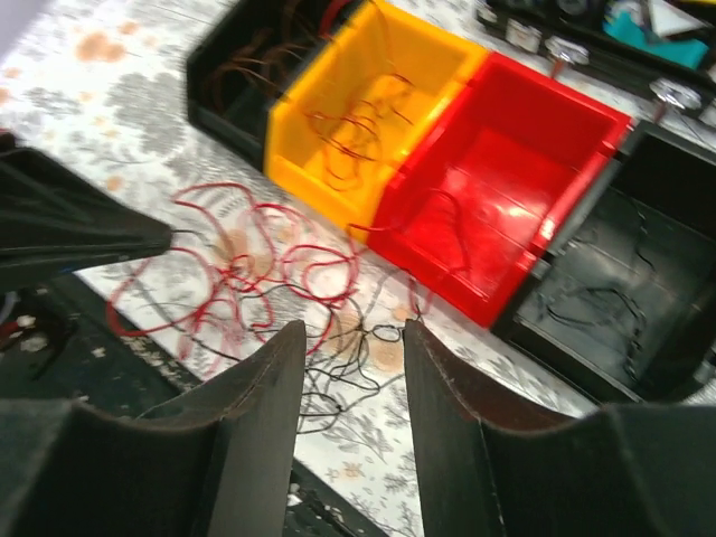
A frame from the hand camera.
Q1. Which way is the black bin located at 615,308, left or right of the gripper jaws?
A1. Right.

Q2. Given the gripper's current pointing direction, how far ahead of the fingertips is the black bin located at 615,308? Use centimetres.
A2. 12.0 cm.

